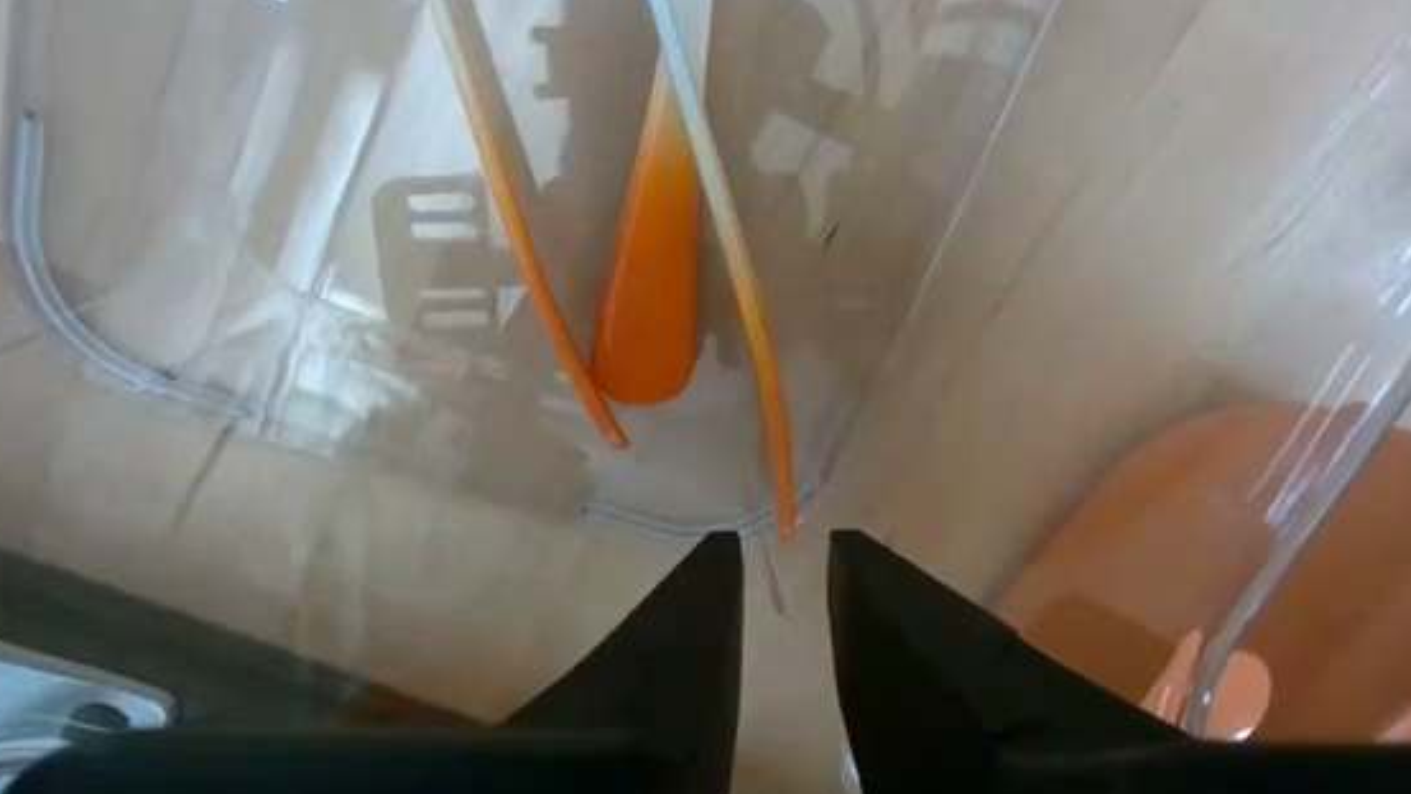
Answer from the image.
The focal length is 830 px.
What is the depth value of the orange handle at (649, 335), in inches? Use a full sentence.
Relative to the camera, the orange handle at (649, 335) sits at a depth of 5.6 in.
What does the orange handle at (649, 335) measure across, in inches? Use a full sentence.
Side to side, the width of the orange handle at (649, 335) is about 0.5 in.
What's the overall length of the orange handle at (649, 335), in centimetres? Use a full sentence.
The true length of the orange handle at (649, 335), not its pixel size, is 4.7 cm.
